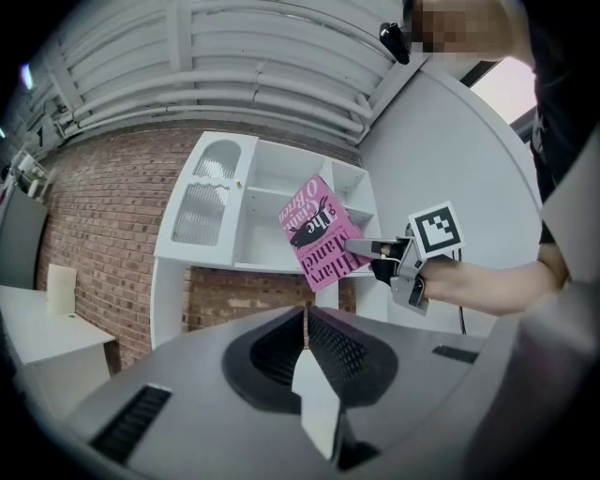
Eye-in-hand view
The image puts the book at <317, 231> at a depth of 0.32 m.
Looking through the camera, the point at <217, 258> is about 0.43 m away.
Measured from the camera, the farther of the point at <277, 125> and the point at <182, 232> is the point at <277, 125>.
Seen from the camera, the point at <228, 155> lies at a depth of 0.56 m.
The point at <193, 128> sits 0.88 m from the camera.
